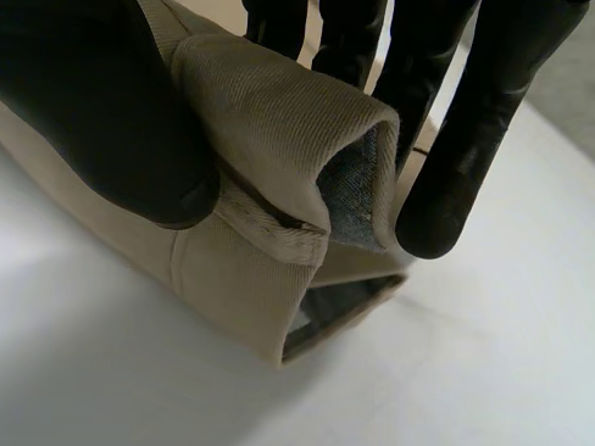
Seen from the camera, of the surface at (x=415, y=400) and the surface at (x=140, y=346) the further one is the surface at (x=415, y=400).
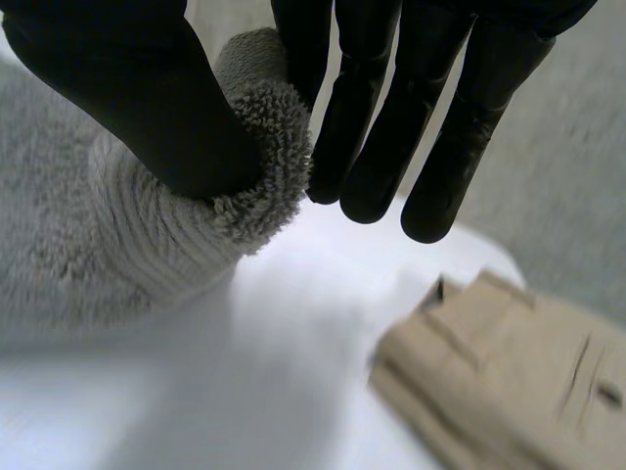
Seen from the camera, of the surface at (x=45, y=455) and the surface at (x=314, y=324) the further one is the surface at (x=314, y=324).
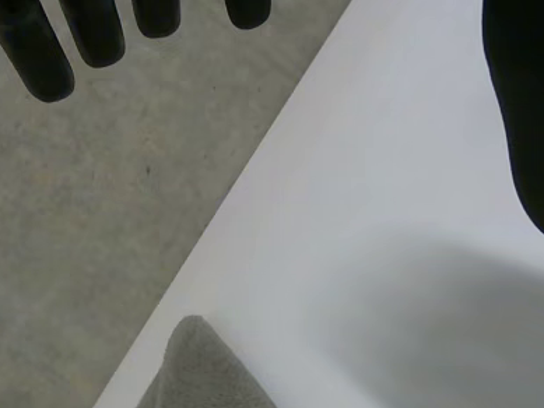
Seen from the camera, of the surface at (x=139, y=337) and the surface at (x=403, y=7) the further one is the surface at (x=139, y=337).
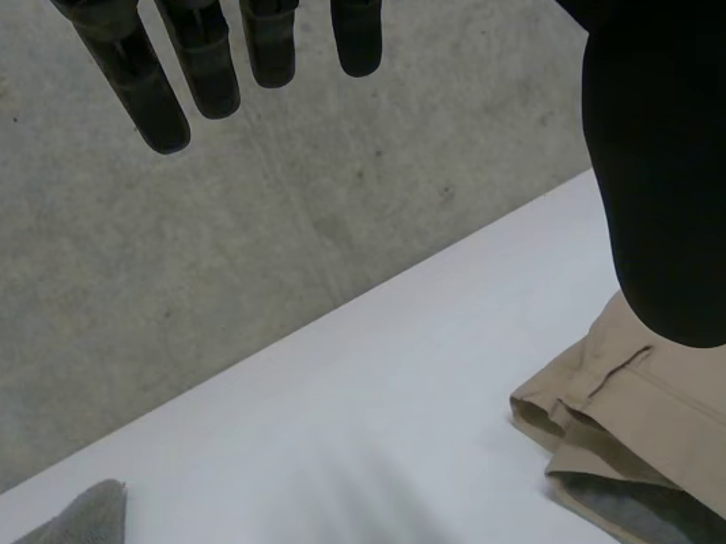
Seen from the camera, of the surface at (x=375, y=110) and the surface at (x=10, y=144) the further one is the surface at (x=375, y=110).
